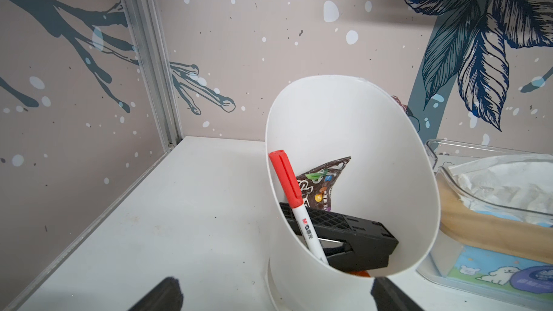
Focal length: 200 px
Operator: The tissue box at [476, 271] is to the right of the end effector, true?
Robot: yes
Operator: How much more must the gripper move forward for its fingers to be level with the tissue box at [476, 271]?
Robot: Estimated 7.4 centimeters.
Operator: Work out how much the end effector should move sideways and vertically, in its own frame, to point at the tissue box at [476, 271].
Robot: You'd move 19.5 centimeters to the right and 8.6 centimeters down.
